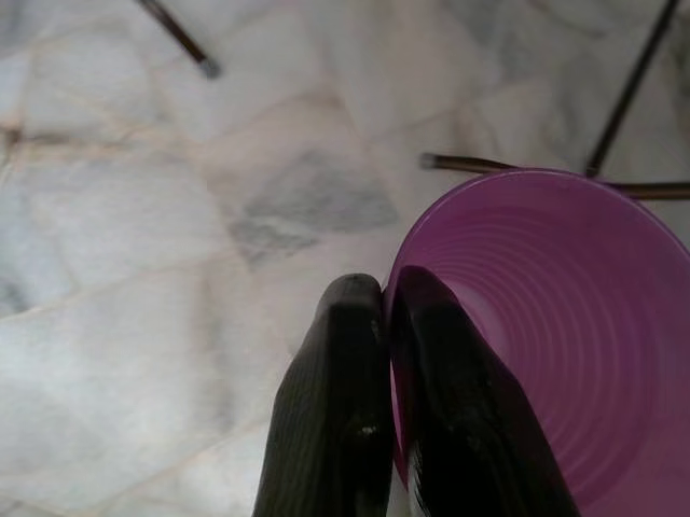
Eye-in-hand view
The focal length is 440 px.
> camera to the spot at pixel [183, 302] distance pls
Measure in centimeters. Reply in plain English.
In camera coordinates, the spot at pixel [183, 302] has a depth of 63.5cm.
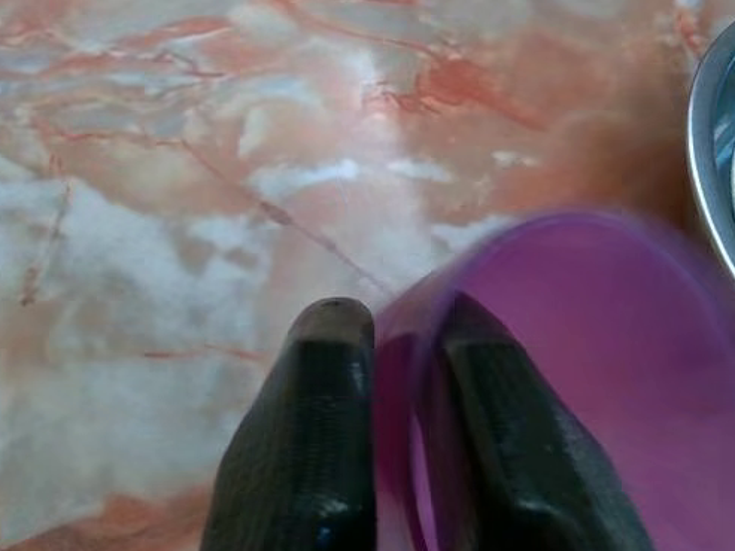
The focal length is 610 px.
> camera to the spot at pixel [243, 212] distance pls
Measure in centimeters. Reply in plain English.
In camera coordinates, the spot at pixel [243, 212] has a depth of 19.6cm.
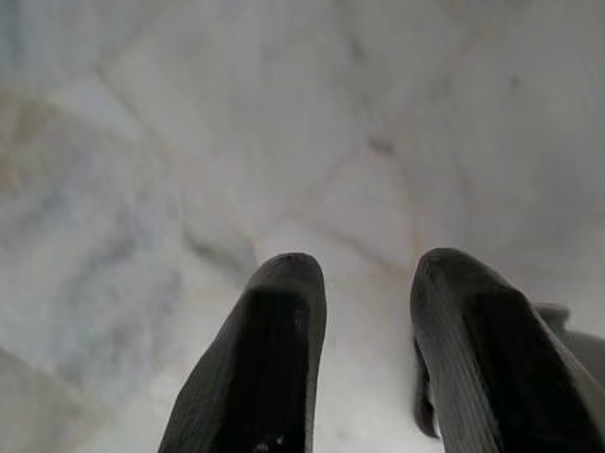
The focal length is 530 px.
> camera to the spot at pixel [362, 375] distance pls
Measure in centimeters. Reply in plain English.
In camera coordinates, the spot at pixel [362, 375] has a depth of 64.2cm.
